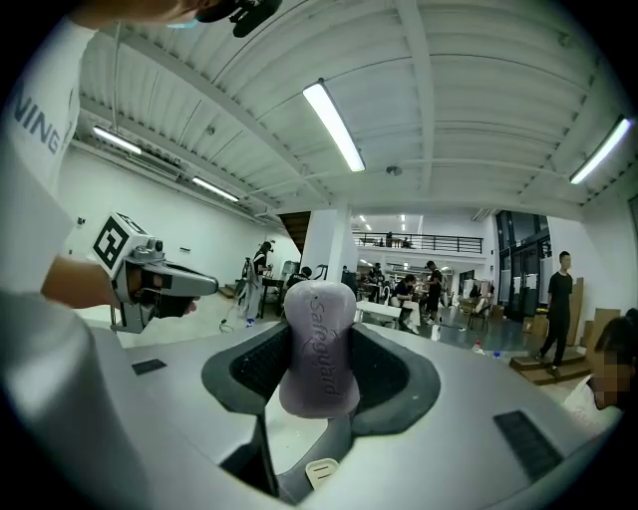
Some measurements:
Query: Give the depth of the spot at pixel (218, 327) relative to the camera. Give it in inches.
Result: 80.9 in
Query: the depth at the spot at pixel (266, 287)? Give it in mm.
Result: 2997 mm
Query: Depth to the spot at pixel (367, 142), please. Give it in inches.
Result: 65.3 in
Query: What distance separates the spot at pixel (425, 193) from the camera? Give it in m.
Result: 2.149 m
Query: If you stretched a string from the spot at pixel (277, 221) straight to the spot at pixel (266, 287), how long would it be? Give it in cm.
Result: 265.1 cm
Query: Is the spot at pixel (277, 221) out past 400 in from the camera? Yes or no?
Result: no
